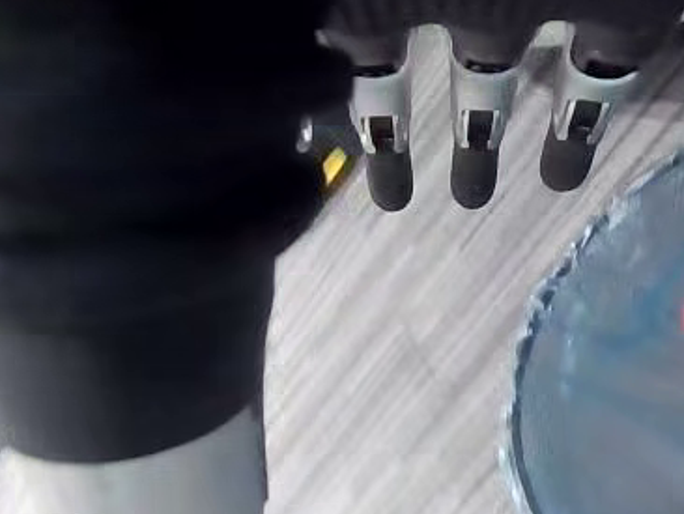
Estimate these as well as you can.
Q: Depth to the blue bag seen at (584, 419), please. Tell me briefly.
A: 25.7 centimetres, roughly.
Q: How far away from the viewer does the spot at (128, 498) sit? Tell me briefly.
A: It's roughly 6.8 centimetres from the lens.
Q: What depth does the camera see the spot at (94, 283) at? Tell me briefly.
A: Around 5.3 centimetres.
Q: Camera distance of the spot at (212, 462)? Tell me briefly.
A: Looks like 6.9 centimetres.
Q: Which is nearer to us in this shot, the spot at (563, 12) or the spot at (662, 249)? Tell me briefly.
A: That's the spot at (563, 12).
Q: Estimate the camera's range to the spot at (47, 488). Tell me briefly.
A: 6.7 centimetres, roughly.
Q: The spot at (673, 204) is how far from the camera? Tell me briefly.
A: It's 24.7 centimetres away.
